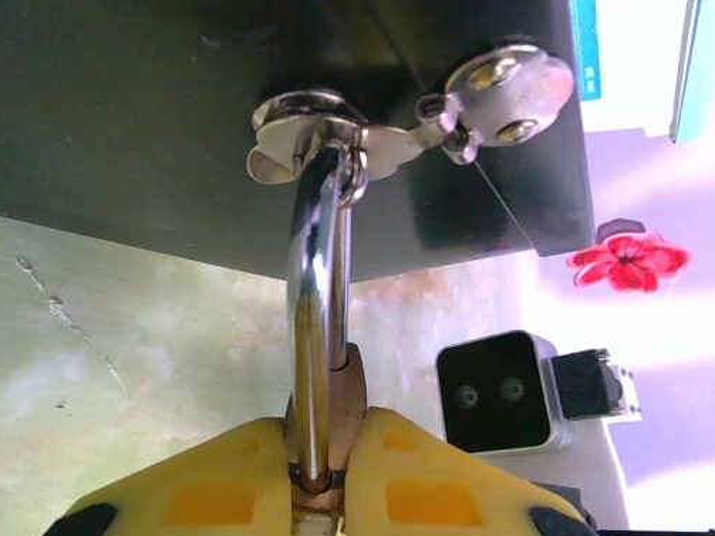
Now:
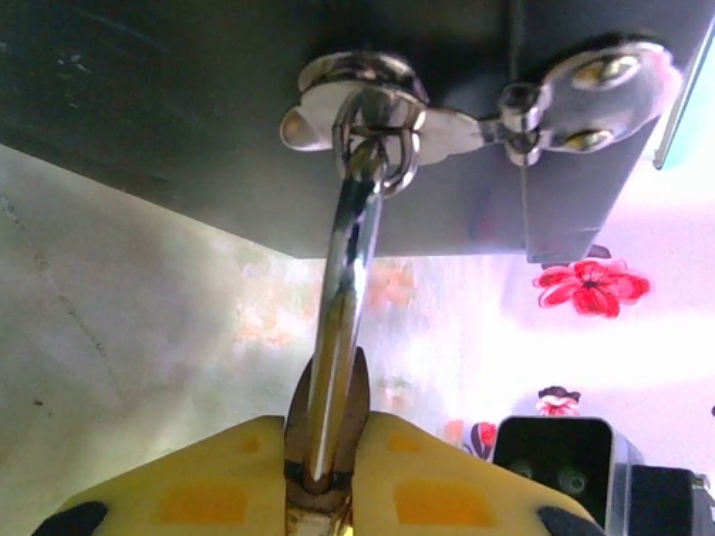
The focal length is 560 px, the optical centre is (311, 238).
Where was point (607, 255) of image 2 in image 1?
[642, 229]
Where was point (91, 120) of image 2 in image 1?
[71, 200]
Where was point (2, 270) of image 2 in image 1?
[24, 311]
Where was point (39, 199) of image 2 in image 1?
[48, 254]
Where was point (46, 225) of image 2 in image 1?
[55, 273]
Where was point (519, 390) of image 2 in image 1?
hidden
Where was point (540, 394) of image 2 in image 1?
hidden
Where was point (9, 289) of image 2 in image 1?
[30, 324]
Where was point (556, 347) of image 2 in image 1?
[595, 325]
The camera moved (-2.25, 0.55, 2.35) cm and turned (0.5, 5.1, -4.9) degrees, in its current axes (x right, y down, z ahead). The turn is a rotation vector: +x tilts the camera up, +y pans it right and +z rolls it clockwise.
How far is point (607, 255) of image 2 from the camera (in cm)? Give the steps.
Match in image 1: (642, 229)
Lens distortion: small
Without the rotation = (642, 229) rotated by (-0.5, -5.1, 4.9) degrees = (577, 259)
Parallax in x = 577 − 607 = -30 px
Pixels from centre = 577 − 311 = 266 px
Depth = (focal length × move right − pixels from centre × move ahead) ÷ parallax = (560 × (-2.25) − 266 × 2.35) ÷ (-30) = (-1260 − 625.1) ÷ (-30) = -1885.1 ÷ (-30) = 62.8 cm
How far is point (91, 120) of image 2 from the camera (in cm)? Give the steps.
Match in image 1: (71, 200)
Lens distortion: small
Without the rotation = (71, 200) rotated by (-0.5, -5.1, 4.9) degrees = (14, 180)
Parallax in x = 14 − 91 = -77 px
Pixels from centre = 14 − 311 = -297 px
Depth = (focal length × move right − pixels from centre × move ahead) ÷ parallax = (560 × (-2.25) − (-297) × 2.35) ÷ (-77) = (-1260 − (-697.95)) ÷ (-77) = -562.05 ÷ (-77) = 7.3 cm
